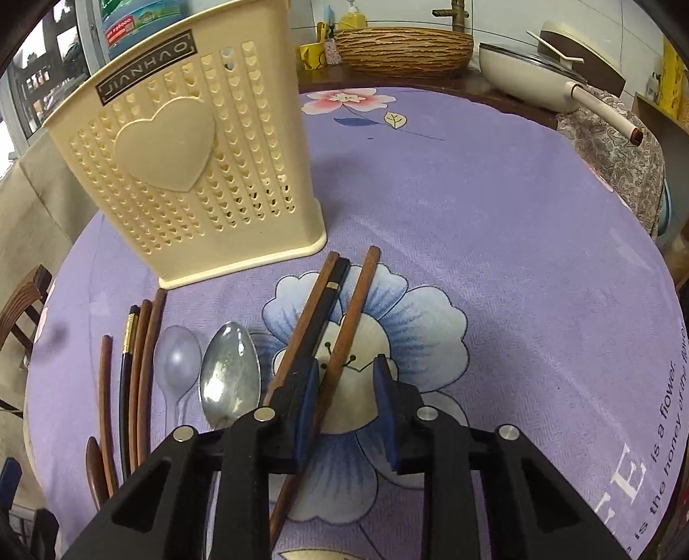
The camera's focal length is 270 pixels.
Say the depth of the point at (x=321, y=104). about 37.9 cm
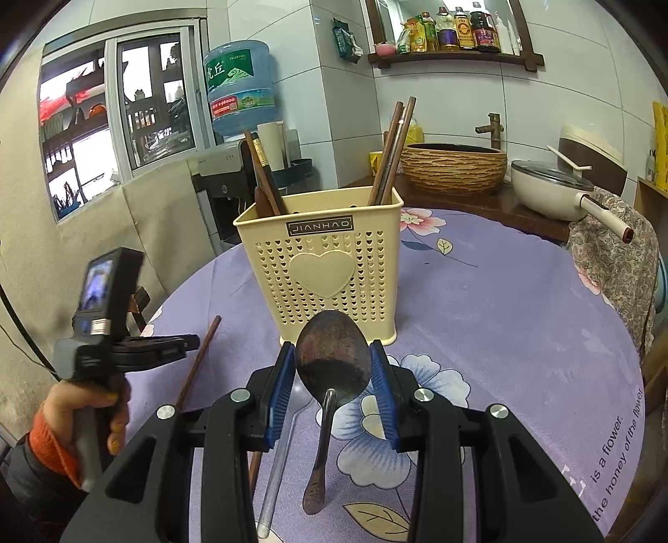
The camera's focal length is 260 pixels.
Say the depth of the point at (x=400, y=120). about 22.6 cm
